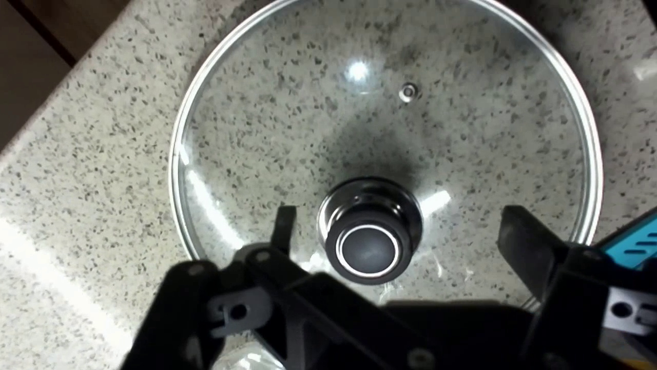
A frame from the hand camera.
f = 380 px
The camera is separated from the countertop at (103, 169) by 265 mm.
The camera is separated from the spot at pixel (412, 132) by 228 mm.
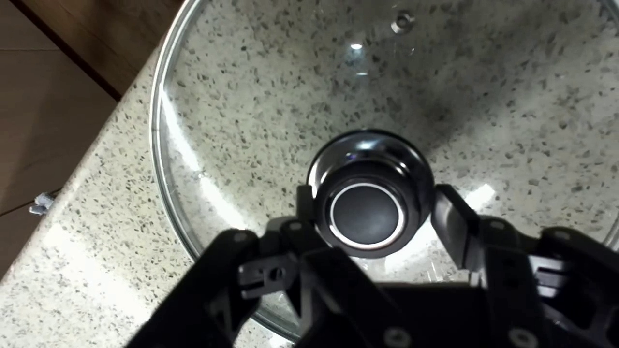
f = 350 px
The camera is separated from the spot at pixel (368, 46) by 181 mm.
The camera is separated from the pale speckled countertop at (96, 232) by 265 mm.
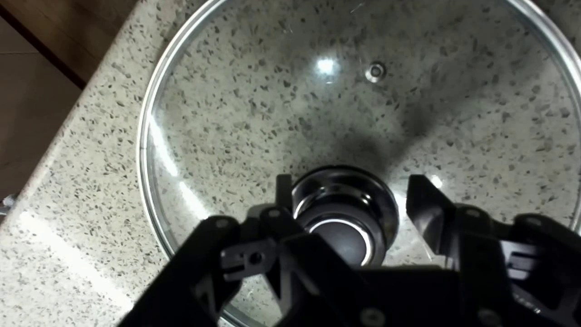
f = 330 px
The camera is separated from the table at (100, 182) by 243 mm.
The camera is separated from the knob at (344, 242) by 161 mm.
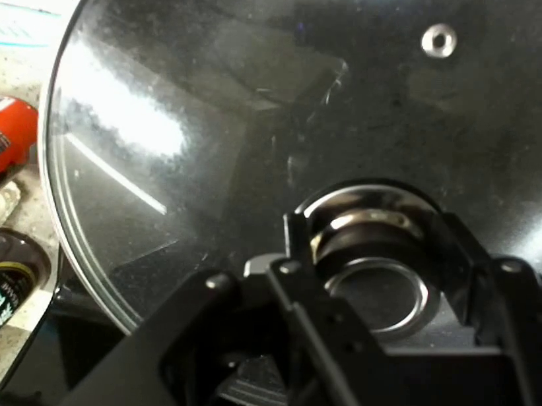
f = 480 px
The camera is separated from the spot at pixel (55, 391) by 311 mm.
The camera is separated from the spot at pixel (333, 358) by 86 mm.
